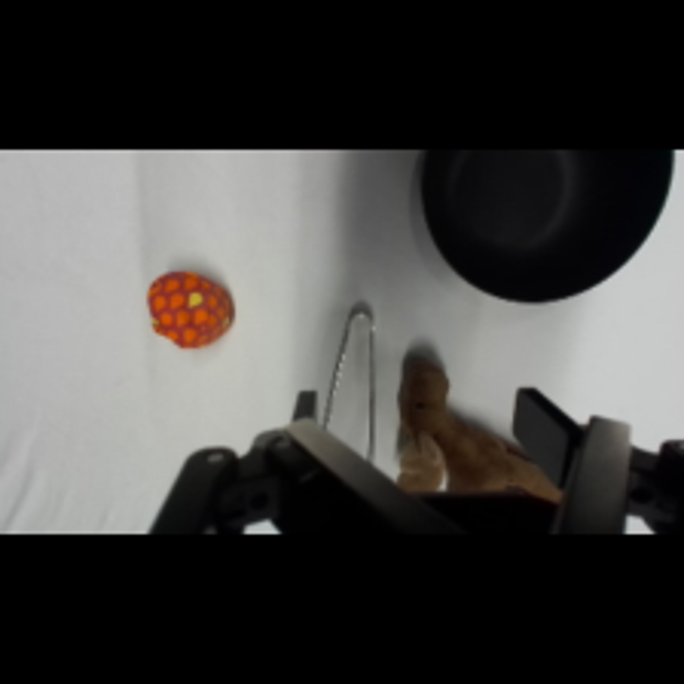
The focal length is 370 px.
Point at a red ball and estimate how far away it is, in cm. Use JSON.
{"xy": [190, 309], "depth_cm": 30.8}
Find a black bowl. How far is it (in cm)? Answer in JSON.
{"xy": [542, 221], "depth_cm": 32.3}
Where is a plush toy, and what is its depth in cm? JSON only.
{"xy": [450, 450], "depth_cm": 32.9}
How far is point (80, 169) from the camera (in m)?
0.325
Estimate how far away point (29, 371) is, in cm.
37.5
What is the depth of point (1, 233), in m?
0.341
